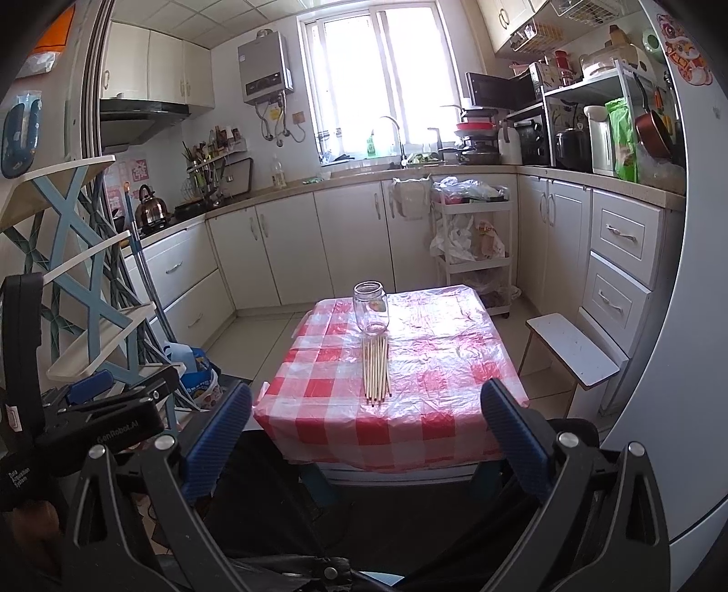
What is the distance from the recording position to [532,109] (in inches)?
41.41

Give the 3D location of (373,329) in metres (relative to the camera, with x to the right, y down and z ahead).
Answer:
(0.018, 0.060, 0.697)

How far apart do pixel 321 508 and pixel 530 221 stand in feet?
4.93

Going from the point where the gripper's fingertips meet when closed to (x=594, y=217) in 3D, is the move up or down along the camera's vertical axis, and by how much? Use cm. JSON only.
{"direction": "up", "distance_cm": 32.8}

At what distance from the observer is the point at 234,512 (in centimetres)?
31.6

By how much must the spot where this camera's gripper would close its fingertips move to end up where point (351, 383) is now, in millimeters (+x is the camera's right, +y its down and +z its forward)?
(-31, 120, 421)

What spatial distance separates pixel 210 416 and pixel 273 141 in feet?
7.15

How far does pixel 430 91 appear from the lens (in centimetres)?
155.5

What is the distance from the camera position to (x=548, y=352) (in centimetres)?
97.2

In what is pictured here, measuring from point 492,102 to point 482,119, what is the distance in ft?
0.56

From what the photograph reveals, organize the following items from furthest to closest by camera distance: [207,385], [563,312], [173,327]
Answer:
[173,327] → [563,312] → [207,385]

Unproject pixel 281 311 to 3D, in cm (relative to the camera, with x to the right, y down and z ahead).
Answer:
(-57.0, 3.9, 182.1)

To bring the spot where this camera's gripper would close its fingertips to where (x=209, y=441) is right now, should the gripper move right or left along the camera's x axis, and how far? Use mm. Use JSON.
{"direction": "left", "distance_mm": 55}

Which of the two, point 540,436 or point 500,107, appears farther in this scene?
point 500,107

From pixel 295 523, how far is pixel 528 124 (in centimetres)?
187.4

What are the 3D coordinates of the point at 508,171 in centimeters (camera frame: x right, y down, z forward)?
(75.2, -71.3, 123.4)

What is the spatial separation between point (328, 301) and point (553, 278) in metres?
0.97

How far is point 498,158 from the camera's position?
49.56 inches

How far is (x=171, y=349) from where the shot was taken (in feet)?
2.75

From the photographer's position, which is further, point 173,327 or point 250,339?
point 250,339

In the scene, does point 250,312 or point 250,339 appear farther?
point 250,312

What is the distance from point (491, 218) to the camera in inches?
52.14

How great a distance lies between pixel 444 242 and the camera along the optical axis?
1238 mm

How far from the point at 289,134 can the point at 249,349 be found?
4.986ft

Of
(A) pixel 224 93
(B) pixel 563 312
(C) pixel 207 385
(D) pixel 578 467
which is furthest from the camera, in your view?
(A) pixel 224 93

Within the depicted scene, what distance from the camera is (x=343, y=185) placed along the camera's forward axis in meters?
1.39

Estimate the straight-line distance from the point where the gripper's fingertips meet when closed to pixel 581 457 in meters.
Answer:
0.10
